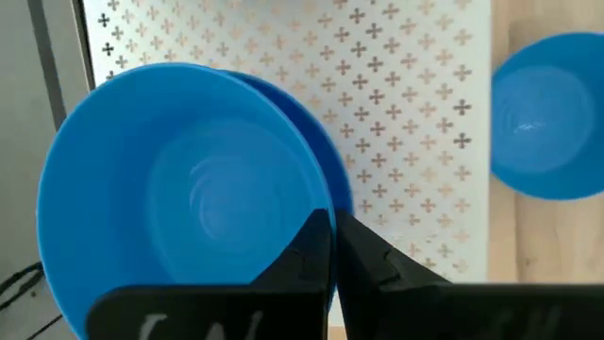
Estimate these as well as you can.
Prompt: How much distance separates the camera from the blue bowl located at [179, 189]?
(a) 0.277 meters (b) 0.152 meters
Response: (b) 0.152 meters

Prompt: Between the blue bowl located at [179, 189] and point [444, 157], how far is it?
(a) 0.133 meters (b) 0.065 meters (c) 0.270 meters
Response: (a) 0.133 meters

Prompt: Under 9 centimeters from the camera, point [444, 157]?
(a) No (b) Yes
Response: (a) No

